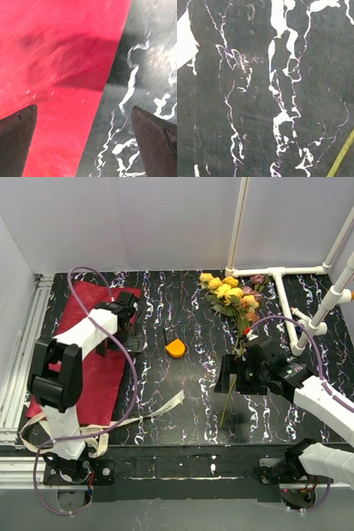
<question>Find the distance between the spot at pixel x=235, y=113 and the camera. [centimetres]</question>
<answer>27.8 centimetres</answer>
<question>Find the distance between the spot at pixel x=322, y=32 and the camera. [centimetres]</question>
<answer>23.0 centimetres</answer>
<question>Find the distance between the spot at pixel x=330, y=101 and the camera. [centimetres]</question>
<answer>23.8 centimetres</answer>
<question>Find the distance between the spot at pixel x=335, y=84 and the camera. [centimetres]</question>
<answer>23.3 centimetres</answer>
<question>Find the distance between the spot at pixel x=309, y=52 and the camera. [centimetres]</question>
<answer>23.8 centimetres</answer>
